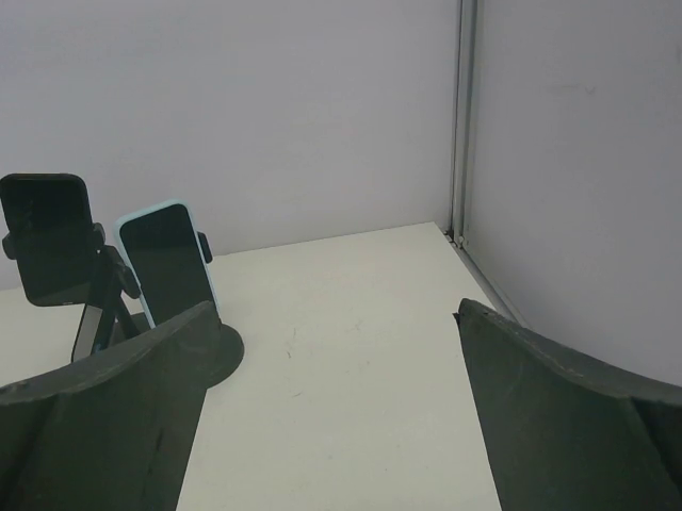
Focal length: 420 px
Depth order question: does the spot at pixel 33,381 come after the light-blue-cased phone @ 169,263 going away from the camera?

no

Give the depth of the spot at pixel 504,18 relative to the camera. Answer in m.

0.542

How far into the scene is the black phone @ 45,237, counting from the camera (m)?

0.434

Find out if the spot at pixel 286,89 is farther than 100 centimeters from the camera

no

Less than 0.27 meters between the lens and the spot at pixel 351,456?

no

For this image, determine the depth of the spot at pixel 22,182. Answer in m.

0.405

